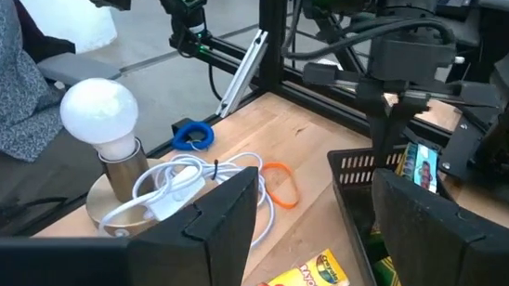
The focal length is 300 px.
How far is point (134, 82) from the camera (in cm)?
208.2
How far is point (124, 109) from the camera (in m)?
0.26
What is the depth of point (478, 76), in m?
0.69
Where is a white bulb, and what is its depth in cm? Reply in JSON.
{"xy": [97, 106], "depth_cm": 24.5}
